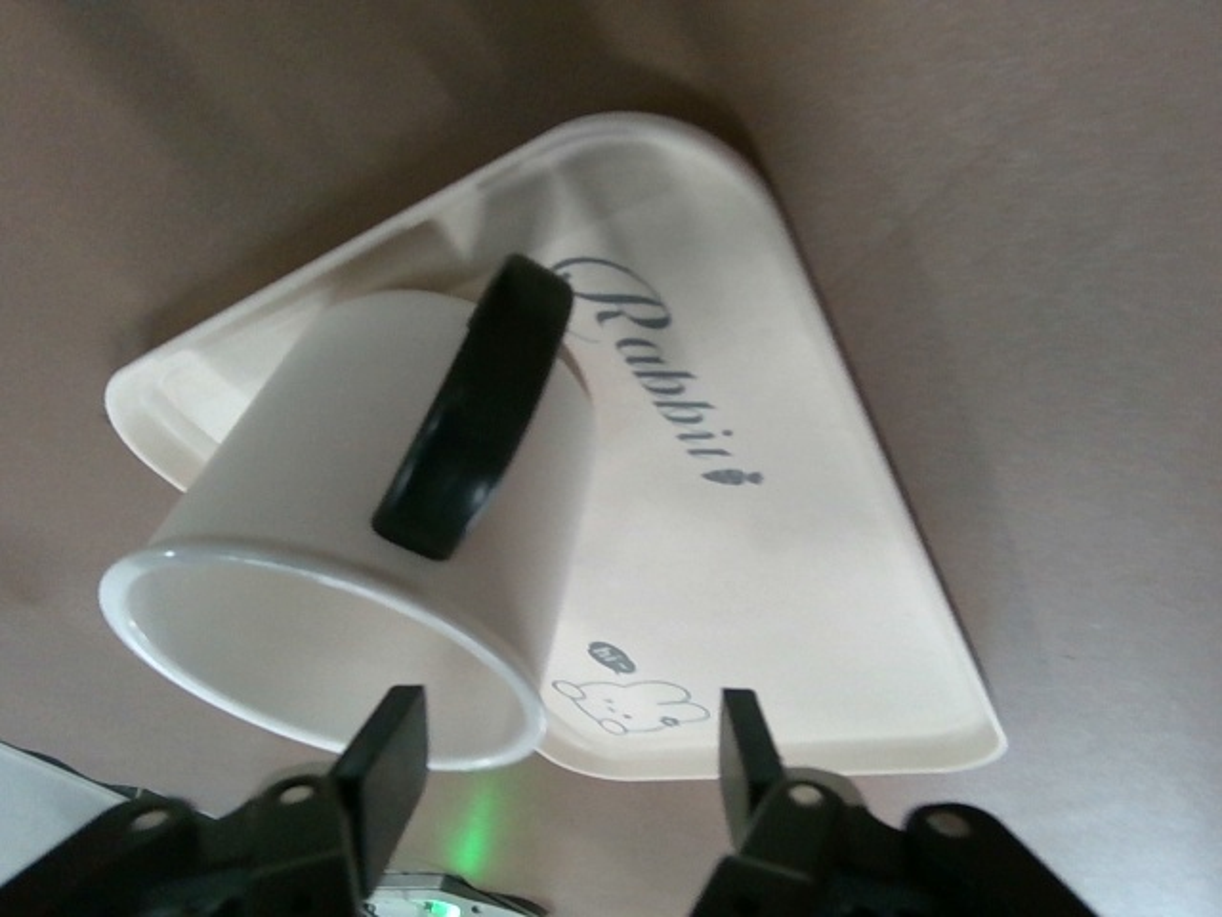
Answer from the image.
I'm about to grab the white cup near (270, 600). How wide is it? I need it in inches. I'd put it at 3.2in.
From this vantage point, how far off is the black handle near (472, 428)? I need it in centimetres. Looks like 12.4cm.
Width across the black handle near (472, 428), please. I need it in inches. Roughly 0.6in.
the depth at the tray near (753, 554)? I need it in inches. Around 9.6in.
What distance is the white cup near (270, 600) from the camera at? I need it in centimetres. Around 19.6cm.
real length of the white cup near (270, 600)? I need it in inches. Looks like 4.6in.
